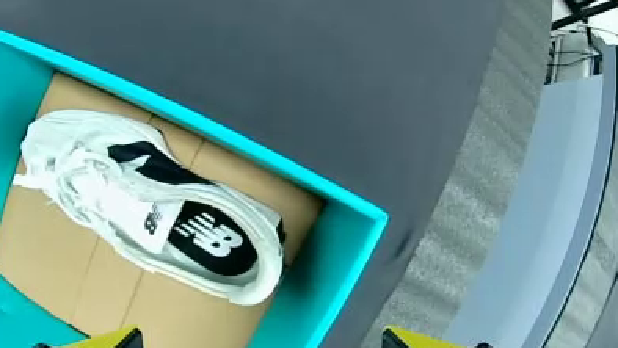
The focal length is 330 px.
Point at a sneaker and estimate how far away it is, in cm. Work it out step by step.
Pixel: (159, 217)
Edge pixels: (121, 254), (179, 164)
Size in the image = √((179 − 121)² + (254 − 164)²) = 107 px
Actual size ≈ 8.8 cm
Distance from the camera = focal length × actual size ÷ size in the image = 330 × 8.8 ÷ 107 = 27.1 cm
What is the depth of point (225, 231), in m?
0.300
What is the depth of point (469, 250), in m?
0.387
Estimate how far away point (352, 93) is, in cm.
34.8
